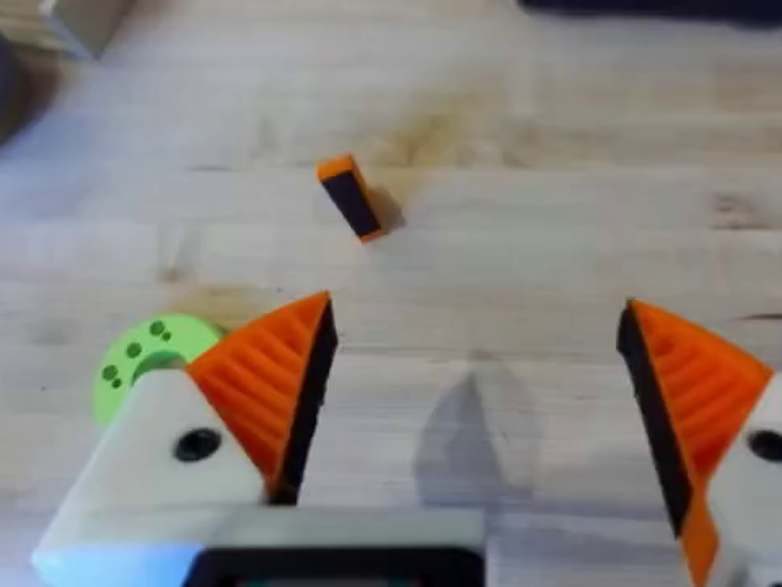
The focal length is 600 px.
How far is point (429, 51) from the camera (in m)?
0.457
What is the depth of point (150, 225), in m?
0.425
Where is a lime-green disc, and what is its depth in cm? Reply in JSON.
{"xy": [149, 349], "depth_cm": 37.3}
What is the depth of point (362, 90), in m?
0.450
